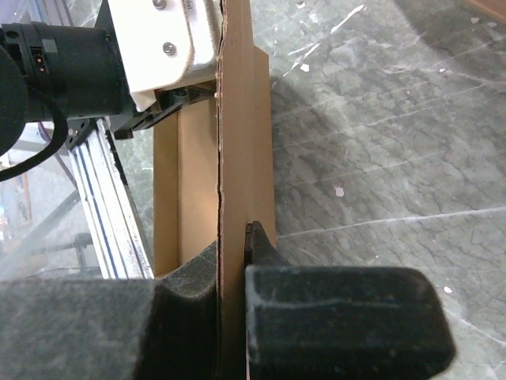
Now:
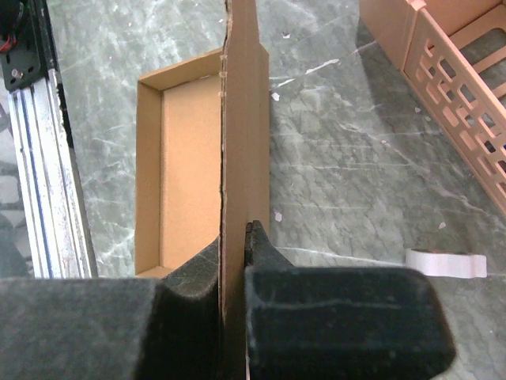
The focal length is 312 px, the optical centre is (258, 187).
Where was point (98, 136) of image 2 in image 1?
[146, 165]
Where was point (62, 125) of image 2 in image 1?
[115, 166]
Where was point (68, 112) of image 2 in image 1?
[117, 152]
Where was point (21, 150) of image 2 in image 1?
[86, 199]
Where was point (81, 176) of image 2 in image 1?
[137, 207]
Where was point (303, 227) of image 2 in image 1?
[371, 195]
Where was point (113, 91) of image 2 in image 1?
hidden
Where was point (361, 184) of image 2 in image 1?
[428, 126]
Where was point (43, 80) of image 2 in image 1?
[93, 132]
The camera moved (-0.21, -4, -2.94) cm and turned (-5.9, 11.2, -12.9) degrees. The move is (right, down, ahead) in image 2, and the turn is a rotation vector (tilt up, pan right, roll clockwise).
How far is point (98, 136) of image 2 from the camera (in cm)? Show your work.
In image 1: (146, 165)
Lens distortion: small
With the camera's turn undone = (146, 165) rotated by (5.9, -11.2, 12.9) degrees = (81, 94)
Parallax in y = 94 − 136 = -42 px
Pixels from centre = 94 − 187 = -93 px
Depth = (focal length × move down − pixels from centre × move ahead) ÷ parallax = (312 × (-4) − (-93) × (-2.94)) ÷ (-42) = (-1248 − 273.42) ÷ (-42) = -1521.42 ÷ (-42) = 36.2 cm
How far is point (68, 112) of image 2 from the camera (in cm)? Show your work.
In image 1: (117, 152)
Lens distortion: small
With the camera's turn undone = (117, 152) rotated by (5.9, -11.2, 12.9) degrees = (49, 70)
Parallax in y = 70 − 112 = -42 px
Pixels from centre = 70 − 187 = -117 px
Depth = (focal length × move down − pixels from centre × move ahead) ÷ parallax = (312 × (-4) − (-117) × (-2.94)) ÷ (-42) = (-1248 − 343.98) ÷ (-42) = -1591.98 ÷ (-42) = 37.9 cm
